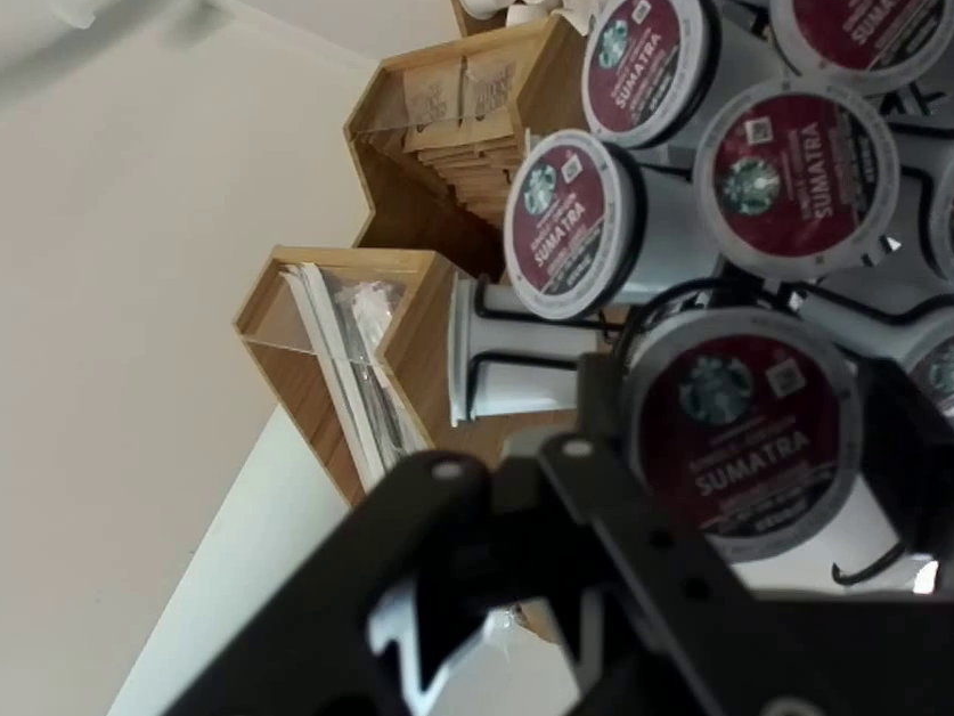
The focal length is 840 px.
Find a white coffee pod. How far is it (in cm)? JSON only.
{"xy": [797, 172], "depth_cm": 20.3}
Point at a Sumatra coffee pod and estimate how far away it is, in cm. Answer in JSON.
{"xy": [741, 400], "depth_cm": 15.2}
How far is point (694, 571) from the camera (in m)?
0.09
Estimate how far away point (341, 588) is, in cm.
9.3
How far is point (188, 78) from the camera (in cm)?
60.7
